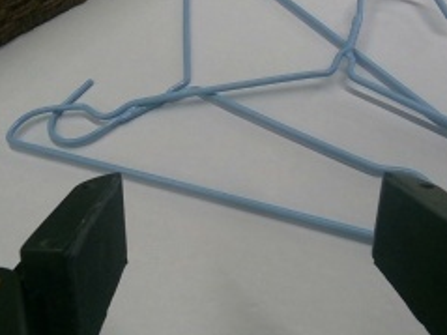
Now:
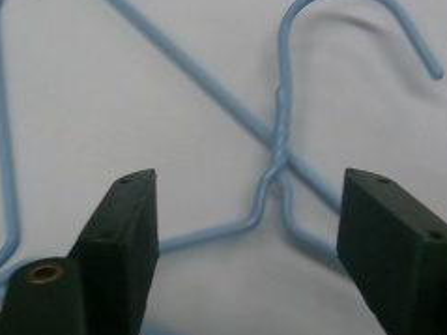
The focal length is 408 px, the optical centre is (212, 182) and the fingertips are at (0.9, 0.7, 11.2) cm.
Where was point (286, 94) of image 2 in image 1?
[358, 18]
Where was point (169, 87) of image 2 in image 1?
[288, 21]
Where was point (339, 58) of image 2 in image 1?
[393, 14]
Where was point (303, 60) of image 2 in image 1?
[371, 15]
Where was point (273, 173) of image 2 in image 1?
[344, 51]
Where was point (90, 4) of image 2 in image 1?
out of view
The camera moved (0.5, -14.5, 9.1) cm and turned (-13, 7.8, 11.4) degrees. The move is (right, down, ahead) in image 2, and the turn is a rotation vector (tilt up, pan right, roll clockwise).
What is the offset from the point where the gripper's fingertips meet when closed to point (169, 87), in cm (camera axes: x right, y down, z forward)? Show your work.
In image 1: (288, 21)
Lens distortion: small
With the camera's turn undone = (288, 21) rotated by (13, -7.8, -11.4) degrees = (191, -104)
Parallax in y = -104 − 87 = -191 px
Pixels from centre = -104 − 182 = -286 px
Depth = (focal length × move down − pixels from centre × move ahead) ÷ parallax = (408 × (-14.5) − (-286) × 9.1) ÷ (-191) = (-5916 − (-2602.6)) ÷ (-191) = -3313.4 ÷ (-191) = 17.3 cm
Right of the camera = (x − centre x) × depth ÷ focal length = (169 − 212) × 17.3 ÷ 408 = -1.8 cm
Down from the camera = (y − centre y) × depth ÷ focal length = (87 − 182) × 17.3 ÷ 408 = -4.0 cm
From the fingertips = (right, down, depth) − fingertips = (-1.8, -4.0, 17.3) − (0.9, 0.7, 11.2) = (-2.7, -4.7, 6.1) cm
Between the fingers? no
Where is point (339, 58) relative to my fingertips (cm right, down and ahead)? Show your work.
In image 1: (393, 14)
Lens distortion: small
With the camera's turn undone = (393, 14) rotated by (13, -7.8, -11.4) degrees = (301, -128)
Parallax in y = -128 − 58 = -186 px
Pixels from centre = -128 − 182 = -310 px
Depth = (focal length × move down − pixels from centre × move ahead) ÷ parallax = (408 × (-14.5) − (-310) × 9.1) ÷ (-186) = (-5916 − (-2821)) ÷ (-186) = -3095 ÷ (-186) = 16.6 cm
Right of the camera = (x − centre x) × depth ÷ focal length = (339 − 212) × 16.6 ÷ 408 = 5.2 cm
Down from the camera = (y − centre y) × depth ÷ focal length = (58 − 182) × 16.6 ÷ 408 = -5.0 cm
From the fingertips = (right, down, depth) − fingertips = (5.2, -5.0, 16.6) − (0.9, 0.7, 11.2) = (4.3, -5.7, 5.4) cm
Between the fingers? no
